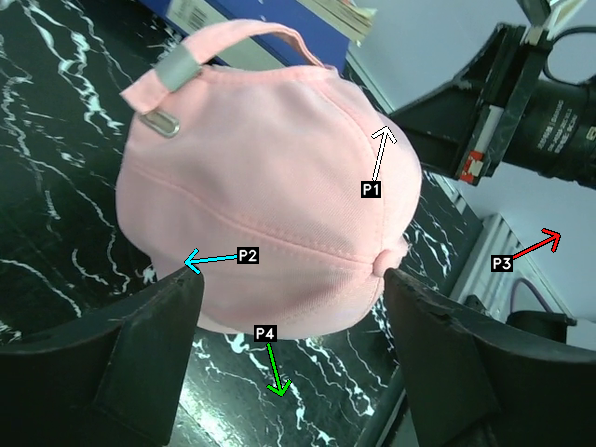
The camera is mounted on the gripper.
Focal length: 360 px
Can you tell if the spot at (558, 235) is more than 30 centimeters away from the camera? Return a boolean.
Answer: true
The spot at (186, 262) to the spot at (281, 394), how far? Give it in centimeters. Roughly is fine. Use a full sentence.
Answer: The estimated distance from the spot at (281, 394) to the spot at (186, 262) is 25 centimeters.
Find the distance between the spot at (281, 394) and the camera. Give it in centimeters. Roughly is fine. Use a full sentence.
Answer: The estimated depth of the spot at (281, 394) from the camera is 37 centimeters.
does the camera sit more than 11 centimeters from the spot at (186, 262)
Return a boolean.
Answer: true
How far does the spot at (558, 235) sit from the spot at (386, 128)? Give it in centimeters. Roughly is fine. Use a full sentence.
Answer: The distance separating the spot at (386, 128) and the spot at (558, 235) is roughly 66 centimeters.
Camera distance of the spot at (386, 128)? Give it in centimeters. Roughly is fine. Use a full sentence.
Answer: The estimated depth of the spot at (386, 128) from the camera is 18 centimeters.
